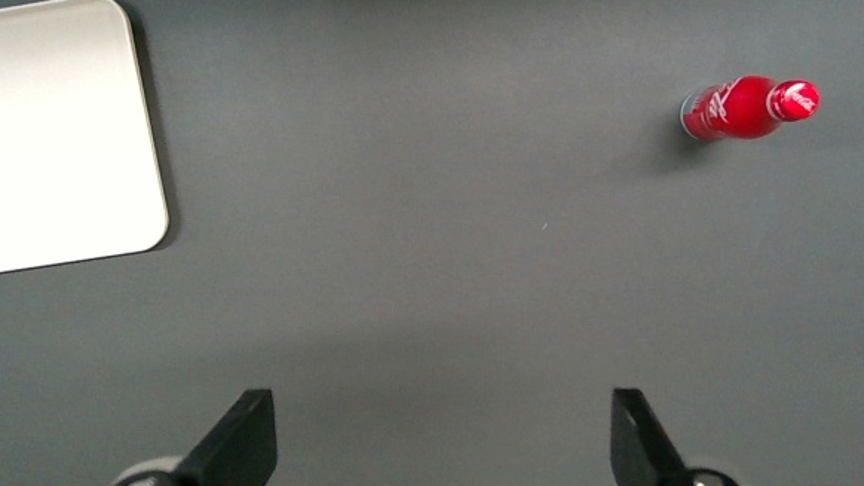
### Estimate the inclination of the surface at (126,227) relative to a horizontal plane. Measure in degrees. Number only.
0

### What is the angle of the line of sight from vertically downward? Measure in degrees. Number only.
10

